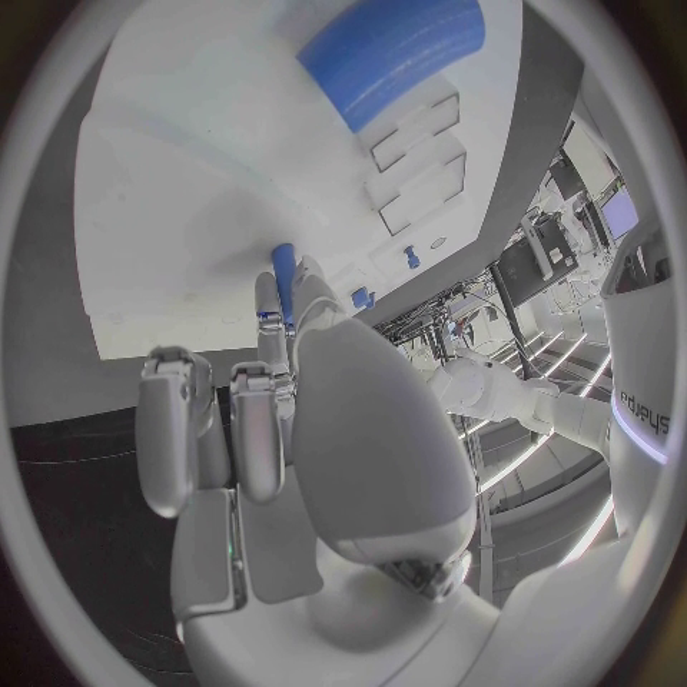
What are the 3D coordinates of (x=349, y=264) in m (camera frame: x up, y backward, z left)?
(0.069, -0.201, -0.014)

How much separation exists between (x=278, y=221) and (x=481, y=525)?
3350 millimetres

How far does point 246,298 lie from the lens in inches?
6.89

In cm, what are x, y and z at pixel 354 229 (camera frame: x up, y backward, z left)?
(7.9, -15.5, -1.5)

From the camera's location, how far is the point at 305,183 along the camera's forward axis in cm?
9.9

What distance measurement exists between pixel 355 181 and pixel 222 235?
0.090 metres

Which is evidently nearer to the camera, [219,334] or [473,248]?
[219,334]

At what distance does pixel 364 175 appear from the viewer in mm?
108

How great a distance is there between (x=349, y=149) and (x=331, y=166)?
0.045 ft

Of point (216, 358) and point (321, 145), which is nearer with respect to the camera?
point (321, 145)

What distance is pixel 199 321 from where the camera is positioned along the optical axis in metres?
0.167

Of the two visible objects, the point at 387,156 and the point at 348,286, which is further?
the point at 348,286

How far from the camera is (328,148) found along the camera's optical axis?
8.3 cm

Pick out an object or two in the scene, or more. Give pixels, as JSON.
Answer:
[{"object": "large blue cylinder", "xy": [390, 55]}]

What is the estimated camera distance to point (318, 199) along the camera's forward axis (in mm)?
113

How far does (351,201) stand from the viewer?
0.125 m

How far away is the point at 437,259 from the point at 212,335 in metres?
0.346

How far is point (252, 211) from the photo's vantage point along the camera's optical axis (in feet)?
0.323
